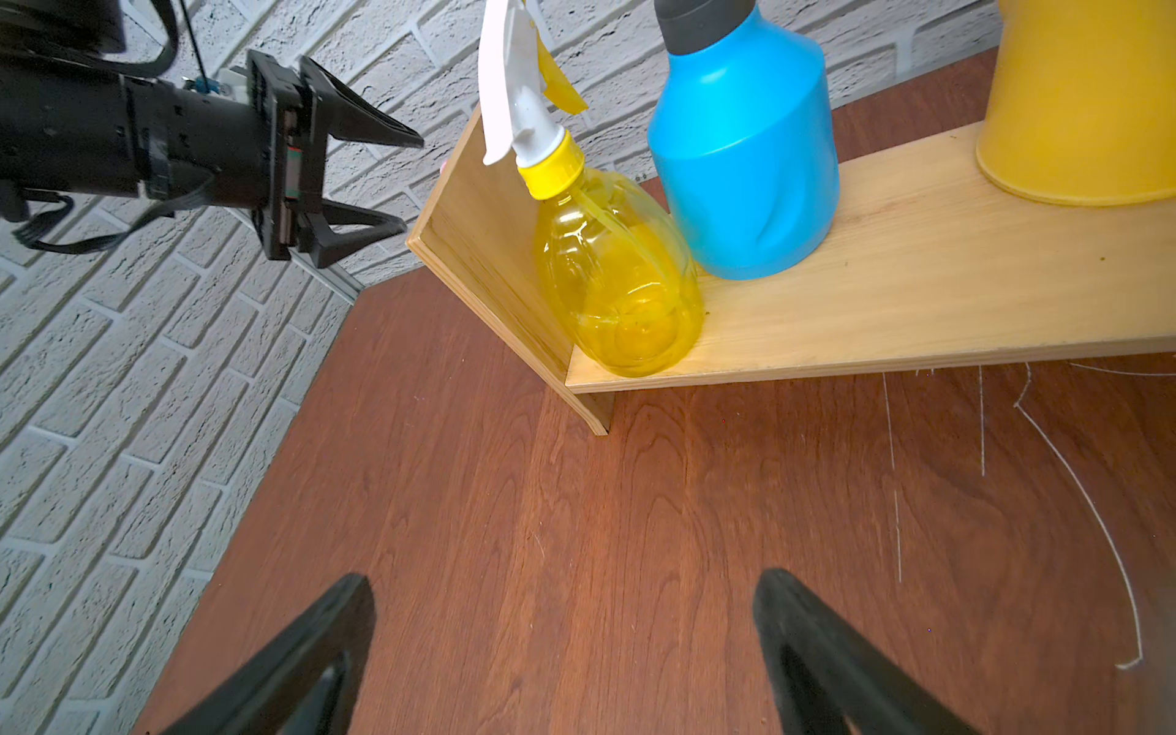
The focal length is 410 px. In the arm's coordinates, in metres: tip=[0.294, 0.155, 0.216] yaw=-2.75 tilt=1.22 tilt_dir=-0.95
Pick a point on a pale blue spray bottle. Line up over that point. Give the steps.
Pale blue spray bottle: pixel (741, 126)
Going straight down, the gripper lands at: (761, 679)
Offset right in the image ≈ 0.080 m (measured parallel to the ground, though from here the point appears left of the landing spot)
Offset up in the image ≈ 0.190 m
Image right, in the arm's axes = (cos(yaw), sin(yaw)) = (cos(-2.75), sin(-2.75)) = (-0.924, -0.382)
Image up, in the arm's axes = (-sin(yaw), cos(yaw)) = (0.382, -0.924)
Move = offset right * image right + offset up * image up = 0.080 * (-0.924, -0.382) + 0.190 * (0.382, -0.924) = (-0.001, -0.206) m
Goal = tip + move = (0.294, 0.155) + (-0.001, -0.206) = (0.293, -0.051) m
Length of the move = sqrt((-0.001)^2 + (-0.206)^2) = 0.206 m
Lined up to begin with (within 0.02 m)? 0.206 >= 0.02, so no
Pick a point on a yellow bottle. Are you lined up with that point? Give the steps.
Yellow bottle: pixel (618, 277)
Going straight down, the gripper lands at: (761, 679)
Offset right in the image ≈ 0.000 m
Offset up in the image ≈ 0.159 m
Image right, in the arm's axes = (cos(yaw), sin(yaw)) = (cos(-2.75), sin(-2.75)) = (-0.924, -0.382)
Image up, in the arm's axes = (-sin(yaw), cos(yaw)) = (0.382, -0.924)
Move = offset right * image right + offset up * image up = 0.000 * (-0.924, -0.382) + 0.159 * (0.382, -0.924) = (0.061, -0.147) m
Goal = tip + move = (0.294, 0.155) + (0.061, -0.147) = (0.355, 0.008) m
Length of the move = sqrt(0.061^2 + (-0.147)^2) = 0.159 m
Lined up (within 0.02 m)? 0.159 >= 0.02, so no
